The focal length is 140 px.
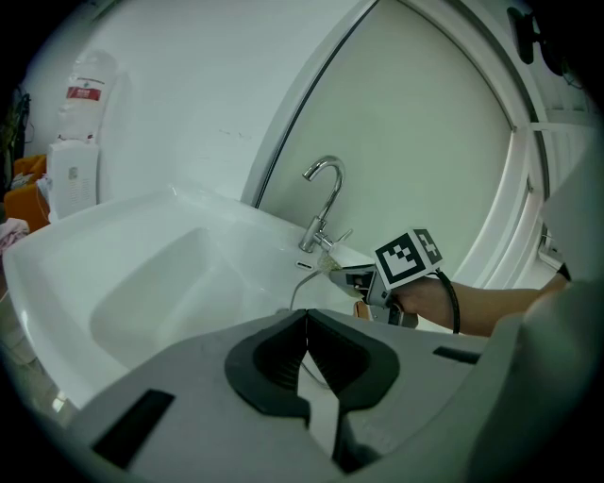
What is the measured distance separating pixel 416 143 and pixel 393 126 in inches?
5.88

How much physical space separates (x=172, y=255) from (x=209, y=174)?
0.961 ft

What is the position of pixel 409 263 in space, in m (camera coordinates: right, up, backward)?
(0.132, -0.029, -0.153)

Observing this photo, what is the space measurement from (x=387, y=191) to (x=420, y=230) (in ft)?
1.662

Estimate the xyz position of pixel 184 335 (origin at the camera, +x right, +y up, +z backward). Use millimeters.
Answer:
(-217, -174, -187)

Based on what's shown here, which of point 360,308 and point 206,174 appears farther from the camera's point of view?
point 206,174

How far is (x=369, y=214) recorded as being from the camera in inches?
23.98

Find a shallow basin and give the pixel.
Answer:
(159, 284)

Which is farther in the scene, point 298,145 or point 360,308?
point 298,145

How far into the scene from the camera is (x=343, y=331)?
0.070 m

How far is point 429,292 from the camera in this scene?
15.2 cm

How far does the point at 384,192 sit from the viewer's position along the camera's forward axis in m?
0.574

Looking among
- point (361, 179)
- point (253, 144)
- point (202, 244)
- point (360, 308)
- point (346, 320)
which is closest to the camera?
point (346, 320)

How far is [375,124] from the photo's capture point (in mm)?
466

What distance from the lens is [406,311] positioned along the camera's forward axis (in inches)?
7.03

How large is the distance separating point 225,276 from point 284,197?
0.374 meters

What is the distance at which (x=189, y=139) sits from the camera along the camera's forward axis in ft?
1.094

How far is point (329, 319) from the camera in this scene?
0.278 ft
